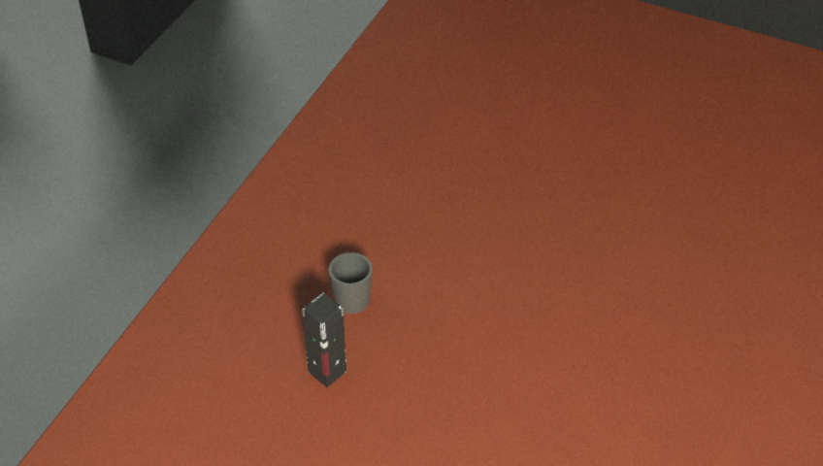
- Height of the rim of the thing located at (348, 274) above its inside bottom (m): 0.035
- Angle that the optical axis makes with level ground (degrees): 47
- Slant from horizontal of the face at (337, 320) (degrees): 90
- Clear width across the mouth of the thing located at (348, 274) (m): 0.031
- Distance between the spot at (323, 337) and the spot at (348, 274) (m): 0.118
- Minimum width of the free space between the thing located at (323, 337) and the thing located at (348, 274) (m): 0.046
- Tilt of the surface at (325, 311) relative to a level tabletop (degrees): 0
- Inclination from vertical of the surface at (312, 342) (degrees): 0
